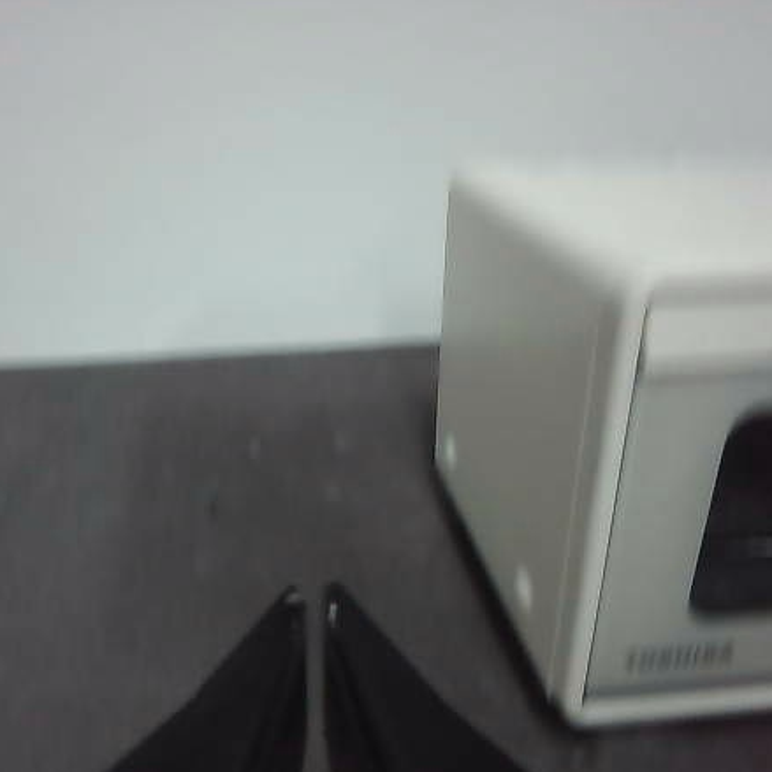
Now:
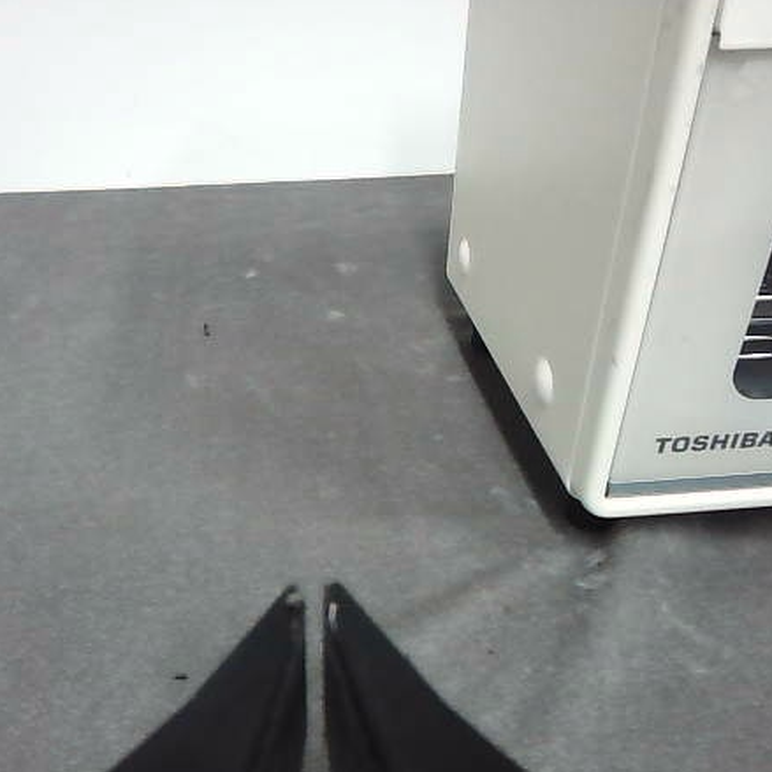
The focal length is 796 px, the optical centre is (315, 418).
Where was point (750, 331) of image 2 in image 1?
[699, 568]
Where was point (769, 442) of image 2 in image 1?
[726, 654]
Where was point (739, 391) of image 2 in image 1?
[695, 614]
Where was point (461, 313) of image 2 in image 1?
[449, 499]
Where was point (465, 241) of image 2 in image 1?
[451, 437]
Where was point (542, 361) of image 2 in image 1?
[521, 572]
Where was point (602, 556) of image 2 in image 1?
[583, 756]
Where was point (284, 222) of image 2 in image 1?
[283, 393]
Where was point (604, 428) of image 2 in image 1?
[576, 645]
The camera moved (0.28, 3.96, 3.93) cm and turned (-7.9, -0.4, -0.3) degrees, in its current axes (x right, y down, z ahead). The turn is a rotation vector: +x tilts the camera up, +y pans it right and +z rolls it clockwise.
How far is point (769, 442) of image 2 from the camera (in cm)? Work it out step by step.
In image 1: (726, 654)
Lens distortion: small
With the camera's turn undone = (726, 654) rotated by (7.9, 0.4, 0.3) degrees = (719, 541)
Disparity in y = 541 - 442 = 99 px
Pixels from centre = 541 - 418 = 123 px
Depth = (focal length × move down - pixels from centre × move ahead) / disparity = (796 × 3.96 - 123 × 3.93) / 99 = (3152.16 - 483.39) / 99 = 2668.77 / 99 = 27.0 cm
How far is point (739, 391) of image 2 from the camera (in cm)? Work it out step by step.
In image 1: (695, 614)
Lens distortion: small
With the camera's turn undone = (695, 614) rotated by (7.9, 0.4, 0.3) degrees = (692, 503)
Disparity in y = 503 - 391 = 112 px
Pixels from centre = 503 - 418 = 85 px
Depth = (focal length × move down - pixels from centre × move ahead) / disparity = (796 × 3.96 - 85 × 3.93) / 112 = (3152.16 - 334.05) / 112 = 2818.11 / 112 = 25.2 cm
